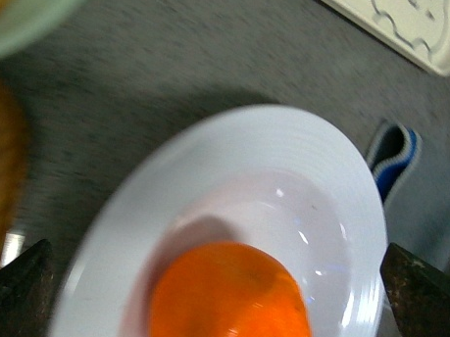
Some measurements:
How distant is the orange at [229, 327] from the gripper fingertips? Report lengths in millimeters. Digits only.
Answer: 53
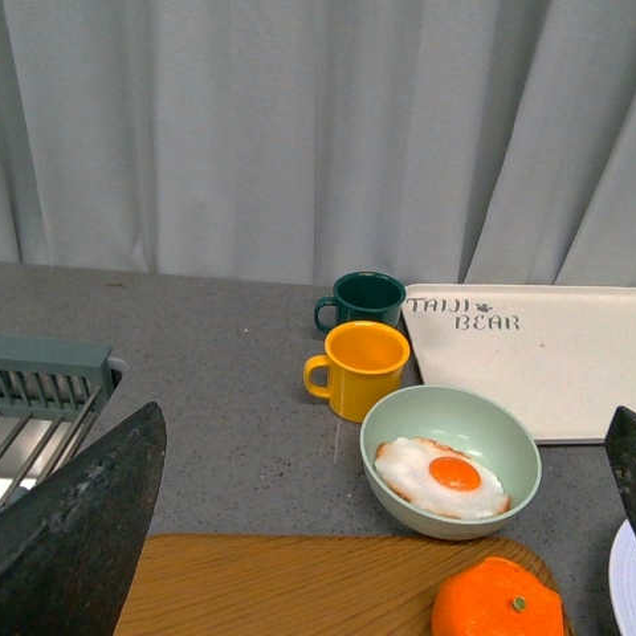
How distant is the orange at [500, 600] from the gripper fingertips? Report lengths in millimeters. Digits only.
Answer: 238
